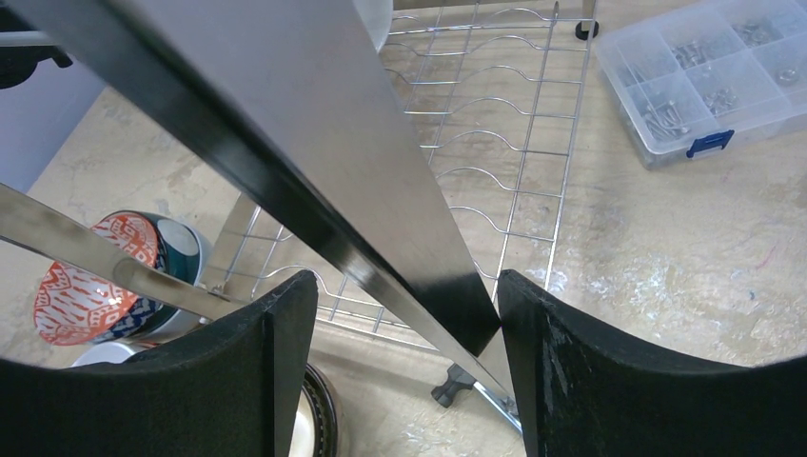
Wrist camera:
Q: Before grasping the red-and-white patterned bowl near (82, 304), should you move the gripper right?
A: No
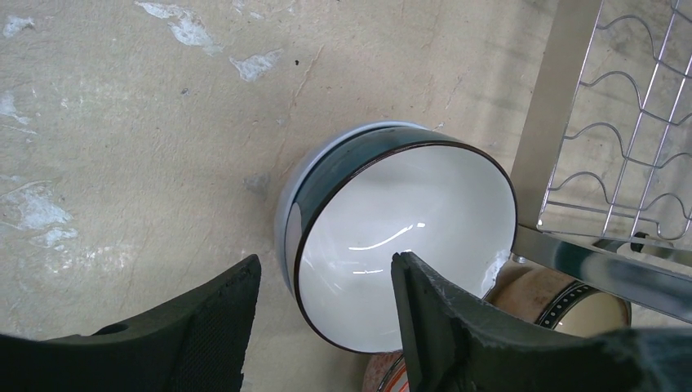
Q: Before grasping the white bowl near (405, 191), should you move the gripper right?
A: Yes
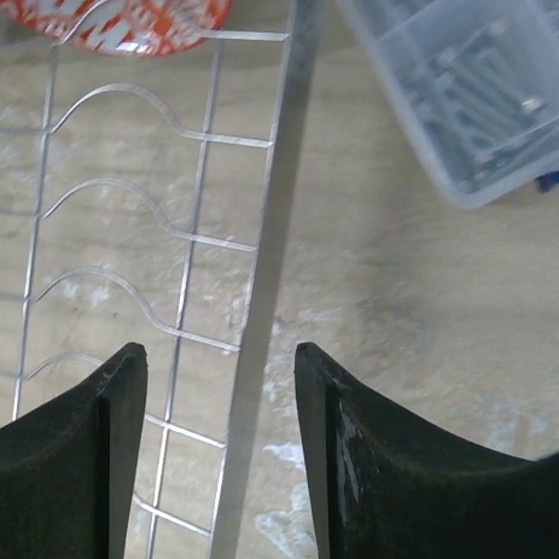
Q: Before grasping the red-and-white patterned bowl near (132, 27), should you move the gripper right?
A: No
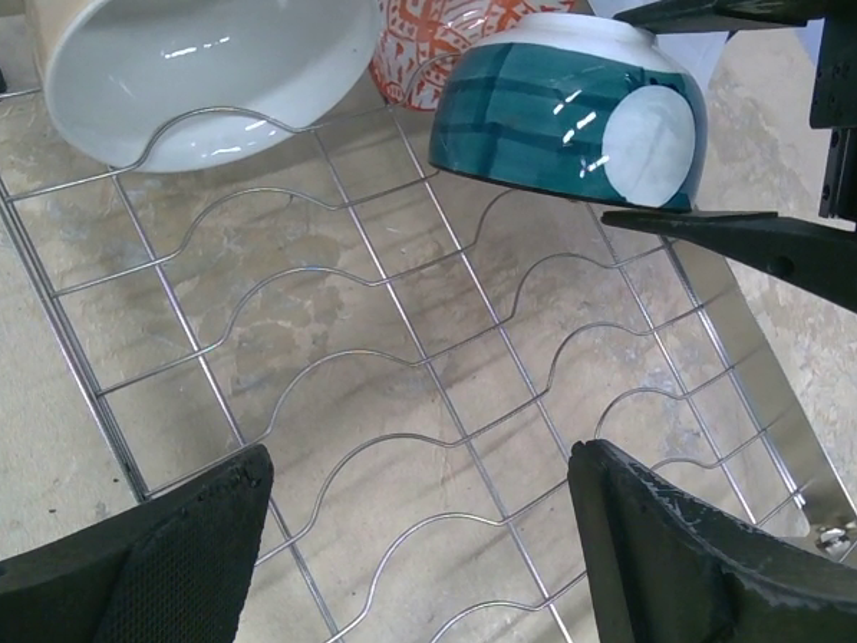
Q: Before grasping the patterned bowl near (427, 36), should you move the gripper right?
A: No
